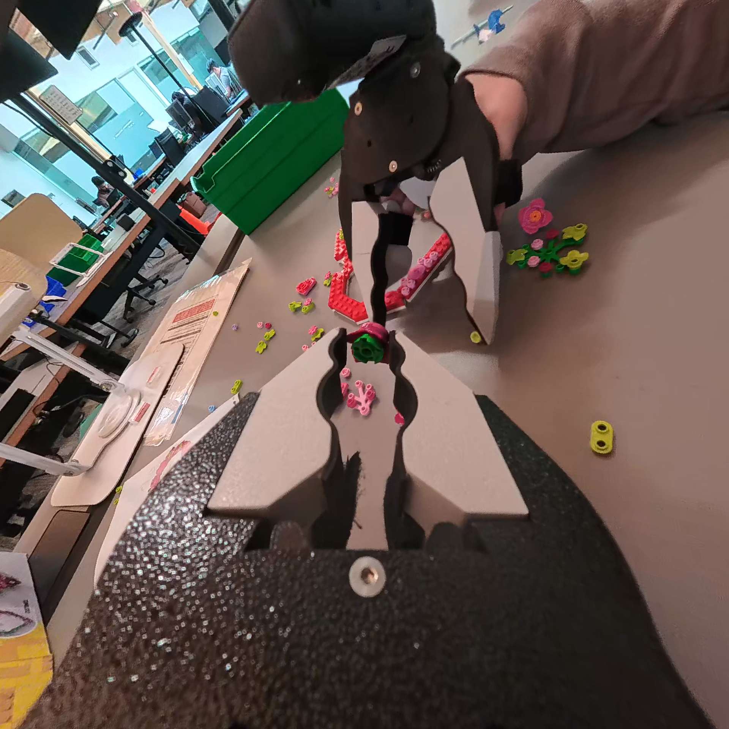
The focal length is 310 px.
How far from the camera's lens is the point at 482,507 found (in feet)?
0.21

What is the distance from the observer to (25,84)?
1.587ft

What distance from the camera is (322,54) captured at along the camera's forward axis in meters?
0.12

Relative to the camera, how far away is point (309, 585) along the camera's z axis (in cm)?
4.9

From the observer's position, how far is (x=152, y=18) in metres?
4.76

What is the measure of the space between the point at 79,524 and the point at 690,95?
657 millimetres

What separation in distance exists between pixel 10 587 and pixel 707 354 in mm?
584

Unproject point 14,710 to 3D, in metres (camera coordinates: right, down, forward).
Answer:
(-0.243, 0.240, 0.212)

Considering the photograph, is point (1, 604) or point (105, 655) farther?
point (1, 604)

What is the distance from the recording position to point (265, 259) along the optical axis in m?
0.47

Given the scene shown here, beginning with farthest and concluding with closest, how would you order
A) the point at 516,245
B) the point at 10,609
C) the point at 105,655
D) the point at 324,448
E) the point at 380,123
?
the point at 10,609 → the point at 516,245 → the point at 380,123 → the point at 324,448 → the point at 105,655

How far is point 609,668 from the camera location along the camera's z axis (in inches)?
1.61

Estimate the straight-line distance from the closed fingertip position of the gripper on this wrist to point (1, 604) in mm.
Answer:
428

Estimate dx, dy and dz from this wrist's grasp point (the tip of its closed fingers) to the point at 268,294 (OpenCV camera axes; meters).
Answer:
(-0.128, -0.077, 0.253)

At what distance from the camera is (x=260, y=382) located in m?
0.31

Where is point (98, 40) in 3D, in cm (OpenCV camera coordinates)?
(-411.3, -500.4, 472.3)

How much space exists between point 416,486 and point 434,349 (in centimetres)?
16.4

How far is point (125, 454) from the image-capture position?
0.36 metres

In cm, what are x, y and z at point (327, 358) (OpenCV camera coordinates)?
(-1.3, -0.2, 11.1)

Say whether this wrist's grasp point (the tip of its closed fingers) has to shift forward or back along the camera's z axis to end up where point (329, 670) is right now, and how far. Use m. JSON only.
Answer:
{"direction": "back", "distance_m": 0.112}

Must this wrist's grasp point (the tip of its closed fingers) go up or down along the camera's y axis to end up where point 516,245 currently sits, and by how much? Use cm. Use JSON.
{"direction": "up", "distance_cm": 7.6}

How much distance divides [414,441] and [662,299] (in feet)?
0.58

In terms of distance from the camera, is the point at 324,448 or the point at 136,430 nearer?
the point at 324,448

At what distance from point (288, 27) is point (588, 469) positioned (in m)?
0.21

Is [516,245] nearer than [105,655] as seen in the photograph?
No

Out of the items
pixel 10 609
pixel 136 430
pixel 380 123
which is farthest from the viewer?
pixel 136 430

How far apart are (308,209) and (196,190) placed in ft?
0.65
